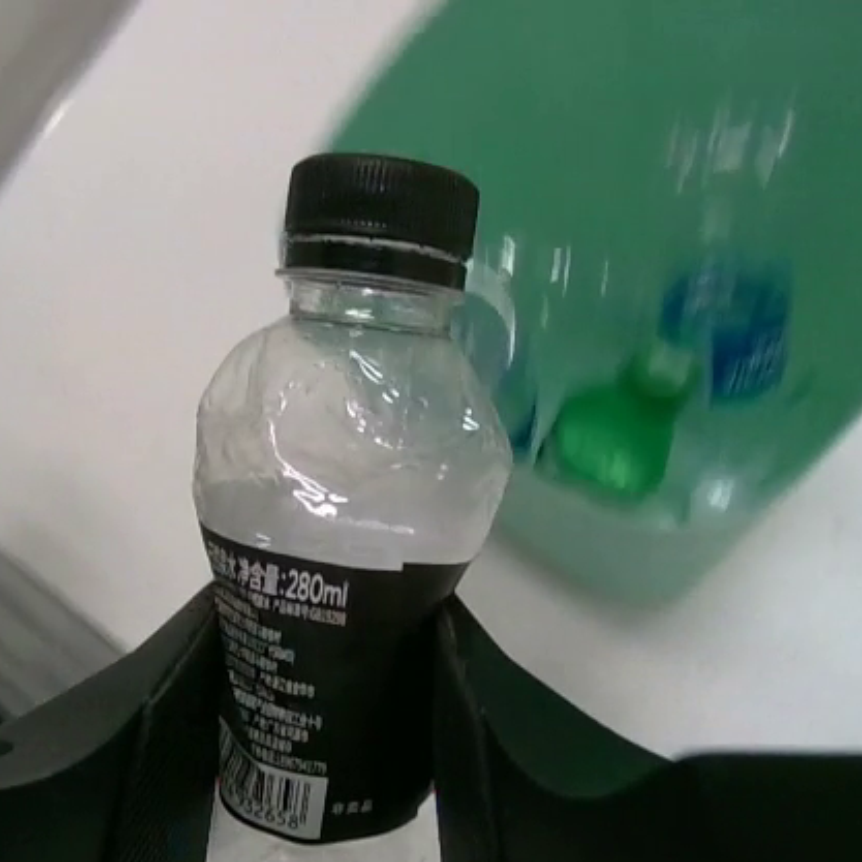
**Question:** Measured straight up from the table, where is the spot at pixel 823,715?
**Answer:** 0 mm

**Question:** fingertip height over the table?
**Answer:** 358 mm

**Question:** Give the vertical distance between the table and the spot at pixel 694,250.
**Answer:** 116 mm

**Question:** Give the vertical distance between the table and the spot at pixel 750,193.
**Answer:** 164 mm

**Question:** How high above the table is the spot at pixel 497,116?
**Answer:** 218 mm

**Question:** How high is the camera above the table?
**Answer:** 498 mm

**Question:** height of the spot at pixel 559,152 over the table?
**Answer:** 187 mm

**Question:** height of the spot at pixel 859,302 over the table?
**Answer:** 148 mm

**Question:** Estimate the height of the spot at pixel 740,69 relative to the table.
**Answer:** 222 mm

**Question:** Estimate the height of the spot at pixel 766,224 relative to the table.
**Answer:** 149 mm

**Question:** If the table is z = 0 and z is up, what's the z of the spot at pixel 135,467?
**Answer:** 0 mm

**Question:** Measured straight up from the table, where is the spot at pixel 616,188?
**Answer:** 154 mm

